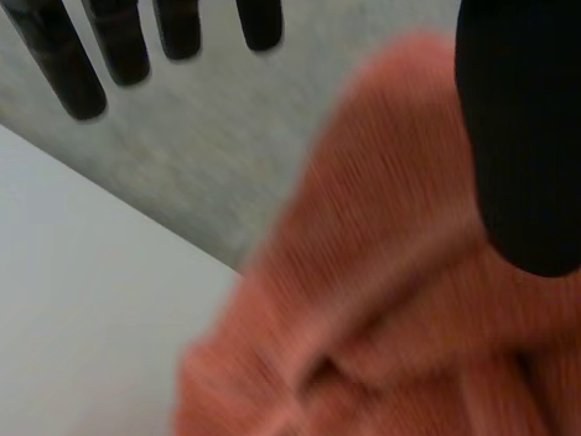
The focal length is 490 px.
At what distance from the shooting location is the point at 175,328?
1.409 feet

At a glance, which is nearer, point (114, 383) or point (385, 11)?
point (114, 383)

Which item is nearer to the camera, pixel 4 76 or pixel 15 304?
pixel 15 304

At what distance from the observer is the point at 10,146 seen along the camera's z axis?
44.6 centimetres

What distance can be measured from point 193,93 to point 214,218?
0.130 meters

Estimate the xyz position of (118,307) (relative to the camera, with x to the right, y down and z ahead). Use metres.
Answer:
(-0.149, 0.078, 0.414)

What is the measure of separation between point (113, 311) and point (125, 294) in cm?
1.9

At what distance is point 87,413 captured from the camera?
1.209ft

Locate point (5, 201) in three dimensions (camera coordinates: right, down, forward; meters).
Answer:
(-0.248, -0.014, 0.409)

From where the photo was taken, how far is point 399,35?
18.82 inches

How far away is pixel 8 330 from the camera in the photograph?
35.6cm

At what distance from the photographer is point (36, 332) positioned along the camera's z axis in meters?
0.365

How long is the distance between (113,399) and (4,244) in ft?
0.503

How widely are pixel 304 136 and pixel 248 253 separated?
13.6cm

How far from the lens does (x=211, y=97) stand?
0.480m

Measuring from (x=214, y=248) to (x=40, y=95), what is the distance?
233 millimetres

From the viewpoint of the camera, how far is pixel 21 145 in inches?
17.86

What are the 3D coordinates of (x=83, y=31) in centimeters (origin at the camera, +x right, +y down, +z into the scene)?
(-20.0, -18.0, 45.5)

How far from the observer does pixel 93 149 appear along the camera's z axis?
483 millimetres

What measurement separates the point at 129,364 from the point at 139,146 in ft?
0.704

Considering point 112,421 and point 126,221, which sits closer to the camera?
point 112,421
